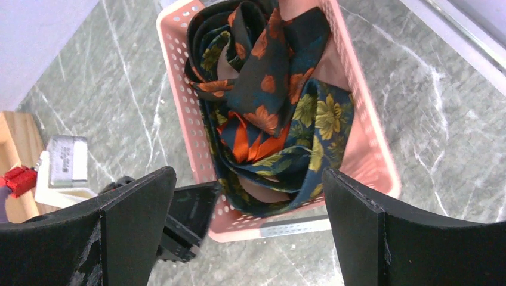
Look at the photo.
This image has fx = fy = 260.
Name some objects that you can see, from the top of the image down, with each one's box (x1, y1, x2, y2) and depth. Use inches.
- pink plastic basket: [156, 0, 400, 242]; 11.5 in
- dark floral necktie: [185, 0, 354, 217]; 12.6 in
- orange fabric: [217, 111, 289, 163]; 13.5 in
- wooden box: [0, 111, 57, 223]; 19.4 in

